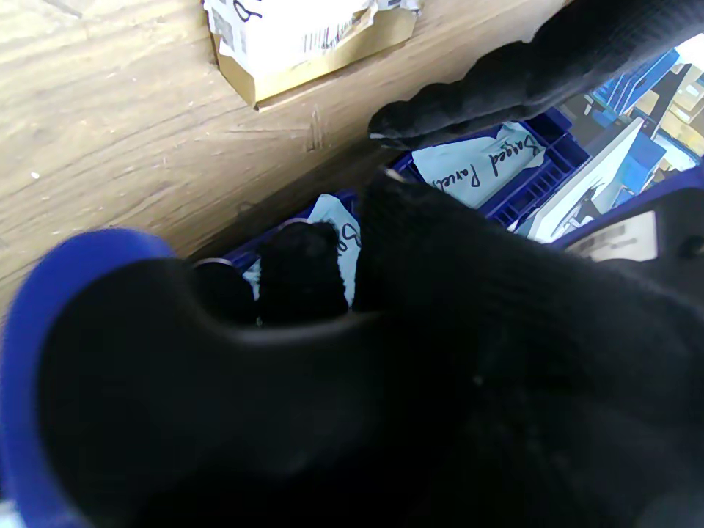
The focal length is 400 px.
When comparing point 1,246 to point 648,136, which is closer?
point 1,246

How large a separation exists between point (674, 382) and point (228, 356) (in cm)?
7.2

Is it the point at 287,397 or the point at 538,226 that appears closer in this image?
the point at 287,397

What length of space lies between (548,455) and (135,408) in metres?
0.063

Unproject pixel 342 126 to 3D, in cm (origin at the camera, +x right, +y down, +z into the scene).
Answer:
(-0.7, -10.9, 31.7)

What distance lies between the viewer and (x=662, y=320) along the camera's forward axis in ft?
0.211

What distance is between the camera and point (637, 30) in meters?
0.153

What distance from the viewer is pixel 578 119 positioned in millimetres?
948

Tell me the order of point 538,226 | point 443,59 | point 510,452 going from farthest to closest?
point 538,226 > point 443,59 > point 510,452

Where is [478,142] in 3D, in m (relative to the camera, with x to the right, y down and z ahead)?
(0.142, -0.136, 0.440)

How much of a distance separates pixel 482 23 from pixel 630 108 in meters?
0.895

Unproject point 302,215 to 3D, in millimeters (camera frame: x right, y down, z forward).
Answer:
(-44, -43, 362)

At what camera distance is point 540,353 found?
0.212ft

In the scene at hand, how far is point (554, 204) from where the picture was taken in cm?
79.5

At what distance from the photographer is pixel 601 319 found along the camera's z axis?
0.064 m

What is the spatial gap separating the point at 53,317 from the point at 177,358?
23 mm

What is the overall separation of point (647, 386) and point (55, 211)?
0.243m

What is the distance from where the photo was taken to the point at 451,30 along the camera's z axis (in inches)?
12.69

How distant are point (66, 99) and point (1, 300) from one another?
0.133m

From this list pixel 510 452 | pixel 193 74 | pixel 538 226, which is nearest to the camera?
pixel 510 452

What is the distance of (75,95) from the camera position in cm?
16.3

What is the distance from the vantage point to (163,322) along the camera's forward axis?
2.75 inches

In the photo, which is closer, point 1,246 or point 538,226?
point 1,246
